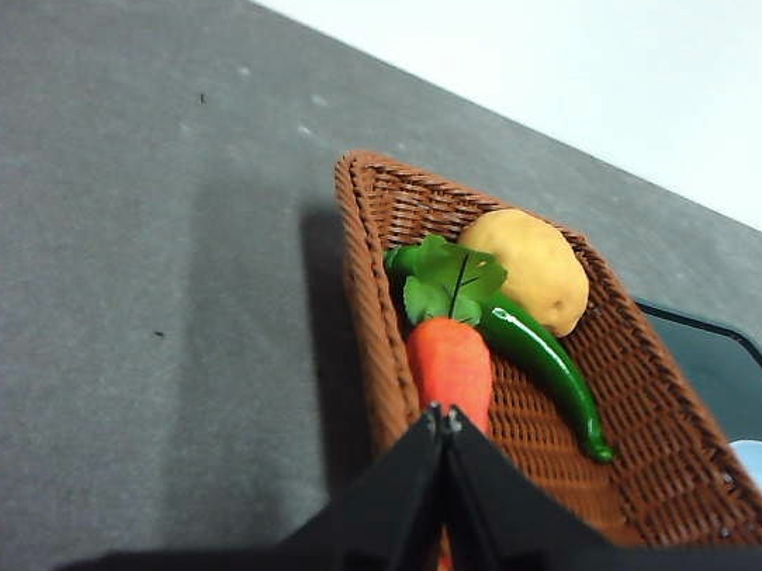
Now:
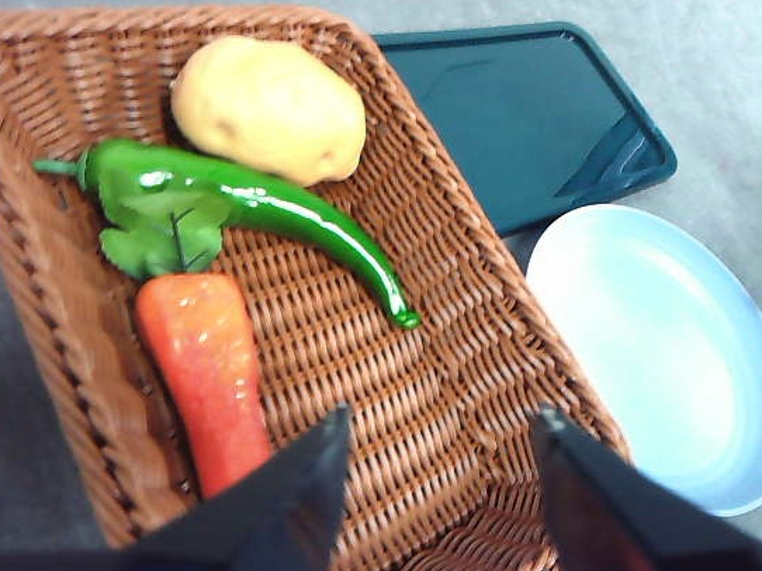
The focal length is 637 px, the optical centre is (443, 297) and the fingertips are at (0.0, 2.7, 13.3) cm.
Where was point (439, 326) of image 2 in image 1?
[631, 470]
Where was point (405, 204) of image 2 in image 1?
[611, 366]
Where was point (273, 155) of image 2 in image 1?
[522, 286]
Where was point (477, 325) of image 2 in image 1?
[672, 471]
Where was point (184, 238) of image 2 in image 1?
[458, 301]
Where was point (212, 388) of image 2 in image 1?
[459, 397]
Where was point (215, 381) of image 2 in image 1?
[460, 398]
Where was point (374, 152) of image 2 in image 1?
[587, 326]
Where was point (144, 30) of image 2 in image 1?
[454, 194]
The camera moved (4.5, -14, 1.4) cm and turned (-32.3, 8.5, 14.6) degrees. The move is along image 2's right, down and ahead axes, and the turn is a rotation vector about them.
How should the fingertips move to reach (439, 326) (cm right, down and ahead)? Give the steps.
Same point in image 1: (631, 470)
Lens distortion: small
Corrected for the turn = (631, 470) rotated by (32.3, -8.5, -14.6) degrees = (524, 63)
Shift in y = 63 - 326 = -263 px
Pixels from centre = 63 - 297 = -234 px
Depth = (focal length · move down - pixels from centre · move ahead) / shift = (637 · (-14) - (-234) · 1.4) / (-263) = (-8918 - (-327.6)) / (-263) = -8590.4 / (-263) = 32.7 cm
Right of the camera = (x - centre x) · depth / focal length = (439 - 443) · 32.7 / 637 = -0.2 cm
Down from the camera = (y - centre y) · depth / focal length = (326 - 297) · 32.7 / 637 = 1.5 cm
From the fingertips = (right, down, depth) - fingertips = (-0.2, 1.5, 32.7) - (0.0, 2.7, 13.3) = (-0.2, -1.2, 19.4) cm
Between the fingers? no
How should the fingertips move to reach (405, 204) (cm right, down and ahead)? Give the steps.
Same point in image 1: (611, 366)
Lens distortion: small
Corrected for the turn = (611, 366) rotated by (32.3, -8.5, -14.6) degrees = (489, -47)
Shift in y = -47 - 204 = -251 px
Pixels from centre = -47 - 297 = -344 px
Depth = (focal length · move down - pixels from centre · move ahead) / shift = (637 · (-14) - (-344) · 1.4) / (-251) = (-8918 - (-481.6)) / (-251) = -8436.4 / (-251) = 33.6 cm
Right of the camera = (x - centre x) · depth / focal length = (405 - 443) · 33.6 / 637 = -2.0 cm
Down from the camera = (y - centre y) · depth / focal length = (204 - 297) · 33.6 / 637 = -4.9 cm
From the fingertips = (right, down, depth) - fingertips = (-2.0, -4.9, 33.6) - (0.0, 2.7, 13.3) = (-2.0, -7.6, 20.3) cm
Between the fingers? no
